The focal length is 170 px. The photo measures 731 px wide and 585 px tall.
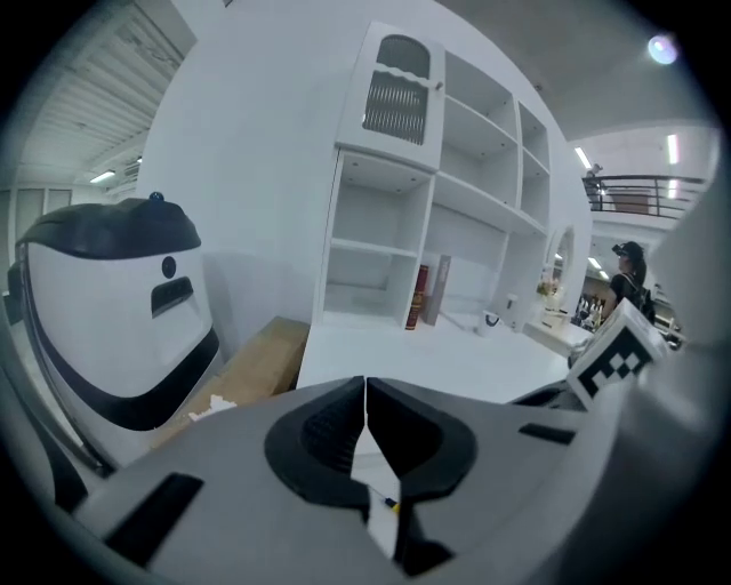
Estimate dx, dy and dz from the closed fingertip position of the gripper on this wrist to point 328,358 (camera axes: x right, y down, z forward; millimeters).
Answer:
(-90, 96, 261)

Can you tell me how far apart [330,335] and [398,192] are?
59.0 cm

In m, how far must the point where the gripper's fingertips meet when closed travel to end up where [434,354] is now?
0.408

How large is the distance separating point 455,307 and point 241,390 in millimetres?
956

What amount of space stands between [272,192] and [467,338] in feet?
3.150

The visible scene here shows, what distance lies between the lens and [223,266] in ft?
2.105

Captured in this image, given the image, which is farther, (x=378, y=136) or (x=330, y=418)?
(x=378, y=136)

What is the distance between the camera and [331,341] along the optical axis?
1.453 feet

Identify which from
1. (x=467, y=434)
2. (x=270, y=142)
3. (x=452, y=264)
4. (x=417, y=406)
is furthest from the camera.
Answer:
(x=452, y=264)

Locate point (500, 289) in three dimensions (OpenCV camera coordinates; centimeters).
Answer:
(80.5, -1.4, 86.6)

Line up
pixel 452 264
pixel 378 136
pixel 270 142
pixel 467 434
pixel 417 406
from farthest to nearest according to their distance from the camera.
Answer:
1. pixel 452 264
2. pixel 270 142
3. pixel 378 136
4. pixel 417 406
5. pixel 467 434

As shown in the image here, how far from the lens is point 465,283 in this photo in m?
0.848

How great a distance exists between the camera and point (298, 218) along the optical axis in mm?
646

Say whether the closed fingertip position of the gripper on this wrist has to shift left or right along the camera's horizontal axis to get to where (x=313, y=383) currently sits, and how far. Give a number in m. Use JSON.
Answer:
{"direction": "left", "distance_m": 0.102}

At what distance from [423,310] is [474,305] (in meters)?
0.399

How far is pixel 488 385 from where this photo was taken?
332mm

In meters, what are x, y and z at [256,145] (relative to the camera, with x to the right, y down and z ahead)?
(-0.457, -0.620, 0.525)

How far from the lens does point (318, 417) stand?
2.41 inches

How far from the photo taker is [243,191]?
1.885 ft

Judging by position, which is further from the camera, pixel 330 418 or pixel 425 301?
pixel 425 301

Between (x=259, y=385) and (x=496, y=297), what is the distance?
1191 millimetres

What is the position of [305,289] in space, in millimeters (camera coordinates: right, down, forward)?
(-256, -11, 725)

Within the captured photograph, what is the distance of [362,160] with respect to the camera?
0.413m

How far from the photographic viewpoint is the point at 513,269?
793mm

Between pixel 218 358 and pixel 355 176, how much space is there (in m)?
0.860

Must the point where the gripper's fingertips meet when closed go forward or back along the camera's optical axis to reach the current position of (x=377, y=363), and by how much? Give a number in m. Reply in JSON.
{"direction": "forward", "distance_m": 0.270}

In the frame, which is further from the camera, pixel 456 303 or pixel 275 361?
pixel 456 303
